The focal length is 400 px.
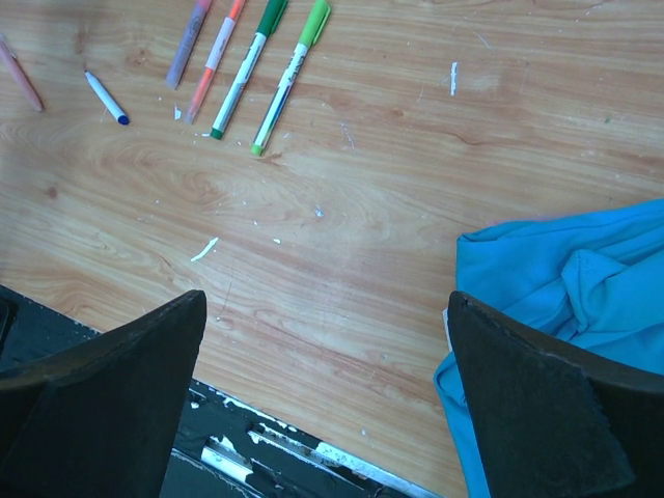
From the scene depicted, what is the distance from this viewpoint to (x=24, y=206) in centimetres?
44.3

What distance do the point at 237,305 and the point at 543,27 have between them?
0.317m

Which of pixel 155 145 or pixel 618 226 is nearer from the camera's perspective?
pixel 618 226

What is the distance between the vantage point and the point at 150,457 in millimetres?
106

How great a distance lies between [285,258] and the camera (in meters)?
0.334

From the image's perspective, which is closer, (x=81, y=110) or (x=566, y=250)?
(x=566, y=250)

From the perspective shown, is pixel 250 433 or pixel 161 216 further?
pixel 161 216

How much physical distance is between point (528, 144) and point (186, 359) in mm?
263

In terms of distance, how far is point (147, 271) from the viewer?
0.379m

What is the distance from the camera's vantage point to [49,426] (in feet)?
0.224

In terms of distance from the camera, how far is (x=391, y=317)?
0.992 ft

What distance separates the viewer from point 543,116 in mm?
281

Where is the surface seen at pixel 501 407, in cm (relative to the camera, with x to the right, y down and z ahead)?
(4.5, 4.2, 10.3)

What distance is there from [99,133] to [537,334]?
0.451 meters

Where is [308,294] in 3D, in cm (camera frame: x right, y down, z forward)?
(-1.6, 3.8, 32.5)

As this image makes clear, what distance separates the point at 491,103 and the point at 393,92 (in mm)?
74

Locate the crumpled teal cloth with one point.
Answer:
[560, 280]

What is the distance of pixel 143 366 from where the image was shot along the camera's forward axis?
102 mm
